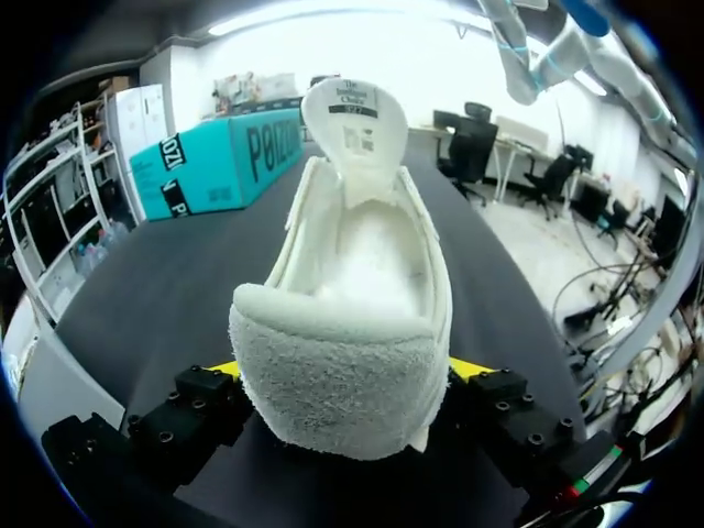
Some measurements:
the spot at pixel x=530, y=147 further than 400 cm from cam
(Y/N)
N.
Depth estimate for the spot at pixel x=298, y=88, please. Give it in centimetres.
209.7
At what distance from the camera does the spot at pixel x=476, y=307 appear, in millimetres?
185
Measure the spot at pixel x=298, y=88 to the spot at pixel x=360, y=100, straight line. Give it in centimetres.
295.1
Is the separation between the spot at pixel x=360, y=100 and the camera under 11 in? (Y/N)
Y.
